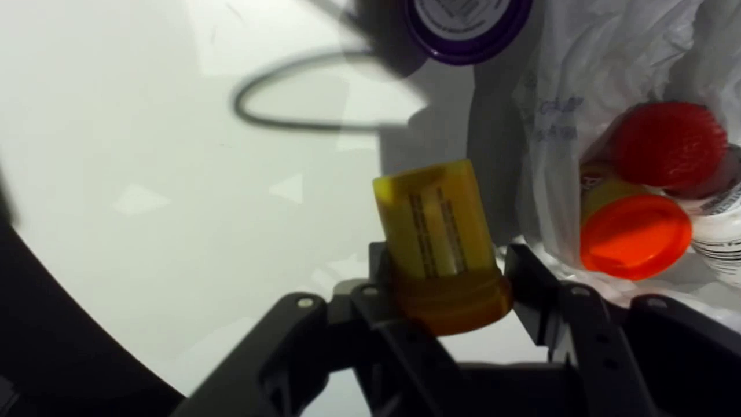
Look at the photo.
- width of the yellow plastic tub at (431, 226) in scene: 3.7 cm
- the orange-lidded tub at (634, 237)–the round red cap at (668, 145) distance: 4.7 cm
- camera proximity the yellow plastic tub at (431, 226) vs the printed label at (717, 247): The yellow plastic tub
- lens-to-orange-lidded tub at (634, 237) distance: 21.0 cm
